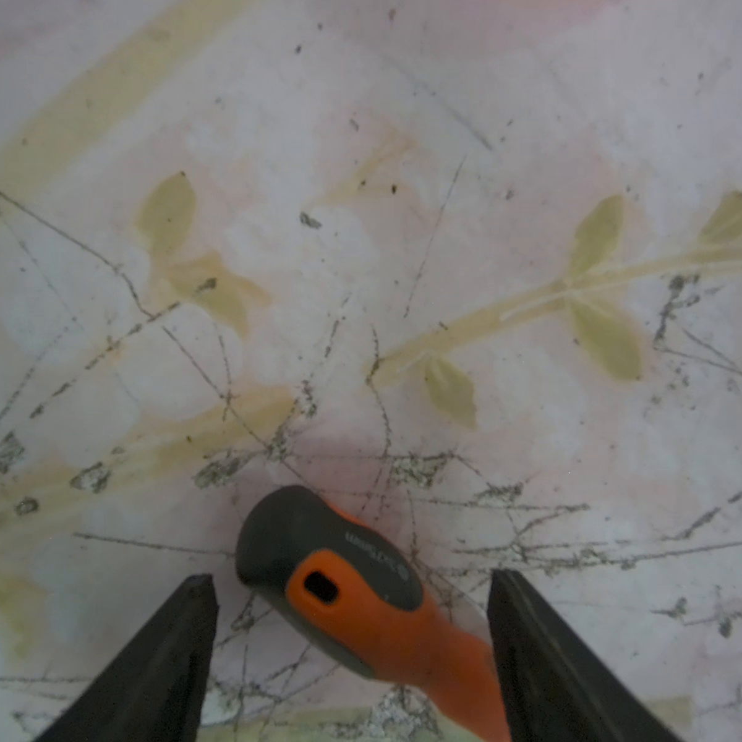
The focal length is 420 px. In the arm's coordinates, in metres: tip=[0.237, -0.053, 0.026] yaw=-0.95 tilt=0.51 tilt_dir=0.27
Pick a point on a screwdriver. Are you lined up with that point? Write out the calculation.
Screwdriver: pixel (321, 565)
Spot straight below the gripper: (352, 596)
Gap right in the image ≈ -0.008 m
Gap up in the image ≈ 0.012 m
Image right, in the arm's axes = (cos(yaw), sin(yaw)) = (cos(-0.95), sin(-0.95)) = (0.582, -0.813)
Image up, in the arm's axes = (-sin(yaw), cos(yaw)) = (0.813, 0.582)
Move = gap right * image right + gap up * image up = -0.008 * (0.582, -0.813) + 0.012 * (0.813, 0.582) = (0.005, 0.013) m
New position = tip + move = (0.237, -0.053) + (0.005, 0.013) = (0.242, -0.040) m
Distance to move = sqrt(0.005^2 + 0.013^2) = 0.014 m
Lined up (within 0.02 m)? 0.014 < 0.02, so yes
